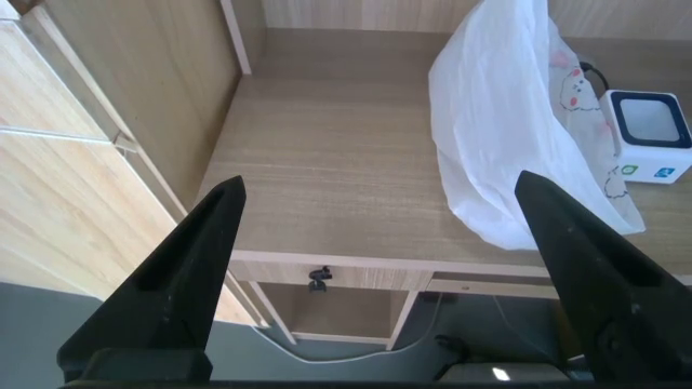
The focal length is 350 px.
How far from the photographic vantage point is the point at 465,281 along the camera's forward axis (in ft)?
1.598

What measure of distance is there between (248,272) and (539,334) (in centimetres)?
92.3

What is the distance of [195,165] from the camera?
19.68 inches

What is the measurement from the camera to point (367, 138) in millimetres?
506

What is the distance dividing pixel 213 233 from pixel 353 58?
0.570 m

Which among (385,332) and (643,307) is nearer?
(643,307)

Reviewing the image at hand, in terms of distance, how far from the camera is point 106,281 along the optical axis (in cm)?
79.5

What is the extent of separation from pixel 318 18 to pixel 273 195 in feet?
1.238

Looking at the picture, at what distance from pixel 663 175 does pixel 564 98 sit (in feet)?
0.506

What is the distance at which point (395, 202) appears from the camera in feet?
1.459

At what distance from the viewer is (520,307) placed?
3.511ft

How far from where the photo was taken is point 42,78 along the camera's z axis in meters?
0.293

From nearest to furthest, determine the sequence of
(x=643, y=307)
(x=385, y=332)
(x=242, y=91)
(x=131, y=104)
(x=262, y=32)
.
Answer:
(x=643, y=307)
(x=131, y=104)
(x=242, y=91)
(x=262, y=32)
(x=385, y=332)

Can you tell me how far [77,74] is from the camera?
0.995 feet

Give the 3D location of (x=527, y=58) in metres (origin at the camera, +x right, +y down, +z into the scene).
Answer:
(0.174, -0.137, 0.340)

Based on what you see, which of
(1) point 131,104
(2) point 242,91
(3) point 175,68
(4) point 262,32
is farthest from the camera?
(4) point 262,32

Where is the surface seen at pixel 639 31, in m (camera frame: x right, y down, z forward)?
(0.532, -0.306, 0.639)

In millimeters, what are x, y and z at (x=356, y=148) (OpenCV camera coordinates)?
(15, -72, 495)

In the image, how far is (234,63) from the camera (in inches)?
22.25

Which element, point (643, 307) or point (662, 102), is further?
point (662, 102)

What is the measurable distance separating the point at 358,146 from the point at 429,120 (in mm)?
119

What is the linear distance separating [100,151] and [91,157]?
22 millimetres

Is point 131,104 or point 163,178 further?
point 163,178
